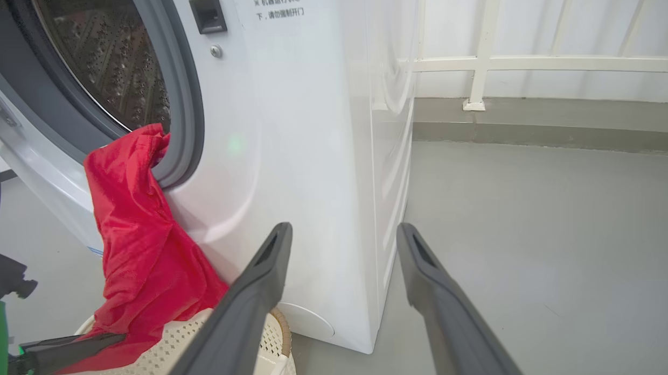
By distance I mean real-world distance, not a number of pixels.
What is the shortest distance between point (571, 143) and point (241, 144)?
1.048 meters

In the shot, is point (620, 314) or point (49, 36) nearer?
point (49, 36)

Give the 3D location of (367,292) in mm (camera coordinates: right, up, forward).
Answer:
(38, -123, 299)

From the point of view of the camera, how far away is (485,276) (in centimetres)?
51.0

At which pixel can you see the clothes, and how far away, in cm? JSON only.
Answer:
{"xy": [136, 236], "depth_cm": 28.5}

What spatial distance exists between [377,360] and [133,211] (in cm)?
41.2

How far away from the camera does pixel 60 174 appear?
39.6 centimetres

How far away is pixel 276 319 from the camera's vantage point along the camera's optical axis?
0.337 metres

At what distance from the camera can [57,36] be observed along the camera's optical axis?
367mm

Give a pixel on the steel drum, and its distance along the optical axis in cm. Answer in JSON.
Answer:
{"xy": [115, 58], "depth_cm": 53.9}

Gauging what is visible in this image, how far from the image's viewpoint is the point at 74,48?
1.532ft

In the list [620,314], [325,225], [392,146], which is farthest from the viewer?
[620,314]

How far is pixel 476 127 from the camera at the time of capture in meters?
0.924

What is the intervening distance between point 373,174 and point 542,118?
3.126 ft

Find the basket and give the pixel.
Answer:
(159,352)

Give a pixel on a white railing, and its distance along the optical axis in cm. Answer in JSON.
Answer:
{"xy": [487, 64], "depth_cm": 93.3}

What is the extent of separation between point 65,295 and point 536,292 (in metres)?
1.052

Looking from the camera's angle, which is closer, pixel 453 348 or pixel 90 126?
pixel 453 348

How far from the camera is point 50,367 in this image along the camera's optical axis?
209 millimetres

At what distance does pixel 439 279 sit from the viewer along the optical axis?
0.245 feet

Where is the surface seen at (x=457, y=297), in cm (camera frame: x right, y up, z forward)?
(3.4, -3.0, 6.9)
